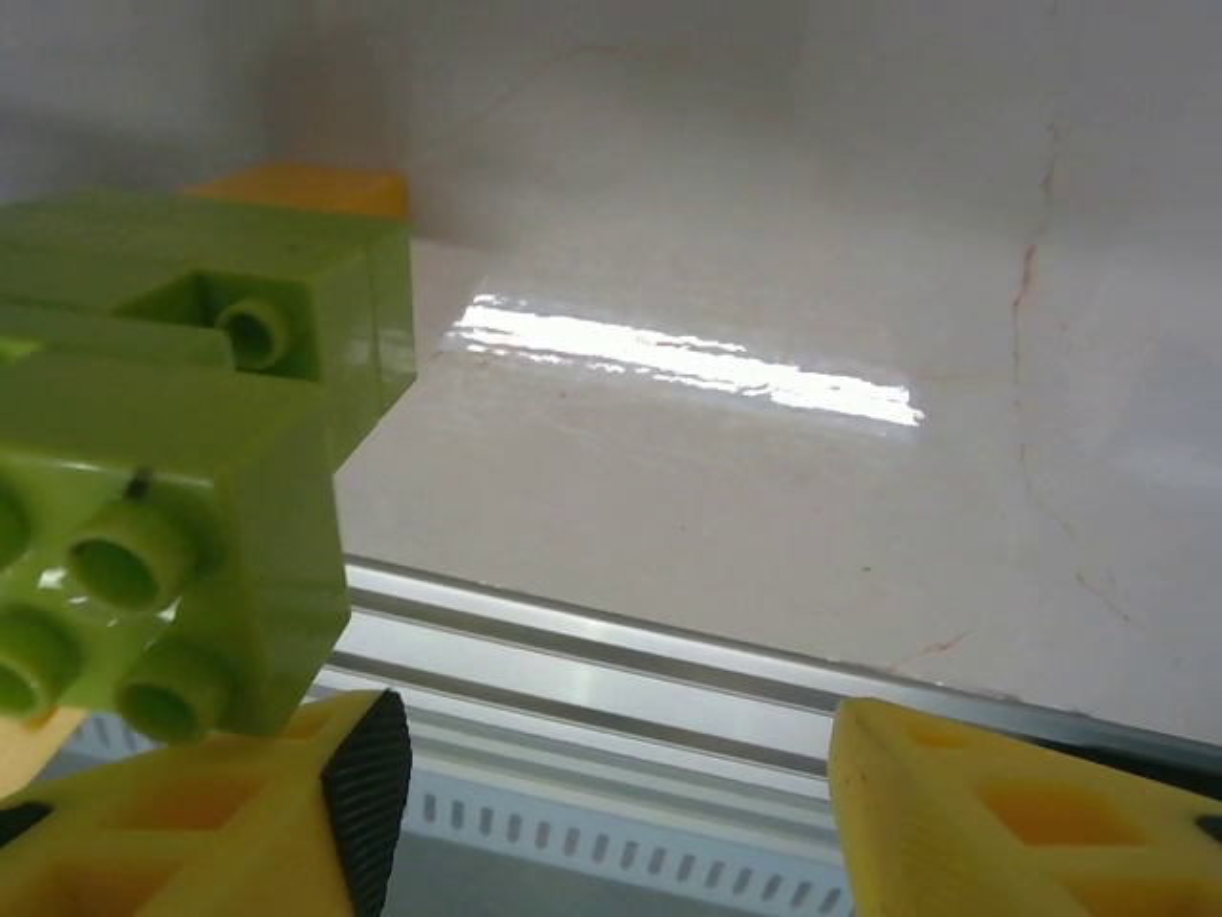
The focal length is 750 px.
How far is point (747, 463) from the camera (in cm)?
19.3
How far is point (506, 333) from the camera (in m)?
0.18
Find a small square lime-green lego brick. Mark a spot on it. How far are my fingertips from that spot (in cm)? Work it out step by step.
Where the fingertips would meet: at (618, 727), depth: about 9.4 cm
Small square lime-green lego brick: at (176, 593), depth: about 6.4 cm
Ahead = object depth - fingertip depth = 6.4 - 9.4 = -3.0 cm
Right of the fingertips: about -3.9 cm
Down from the fingertips: about -2.2 cm
Straight-line distance = sqrt(ahead^2 + right^2 + down^2) = sqrt((-3.0)^2 + (-3.9)^2 + (-2.2)^2) = 5.4 cm
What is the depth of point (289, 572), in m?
0.08
